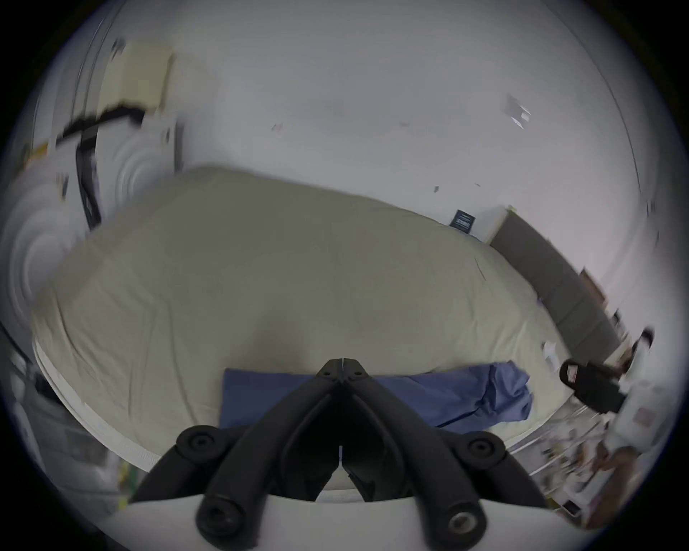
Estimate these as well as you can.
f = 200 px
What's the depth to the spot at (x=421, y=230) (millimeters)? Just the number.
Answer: 925
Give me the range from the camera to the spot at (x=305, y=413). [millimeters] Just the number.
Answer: 65
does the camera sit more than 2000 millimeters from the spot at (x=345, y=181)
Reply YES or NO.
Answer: NO
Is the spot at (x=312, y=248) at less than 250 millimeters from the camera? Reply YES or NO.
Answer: NO
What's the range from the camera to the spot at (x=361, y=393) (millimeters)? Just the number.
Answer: 76
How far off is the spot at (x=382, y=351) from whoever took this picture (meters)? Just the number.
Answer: 0.366
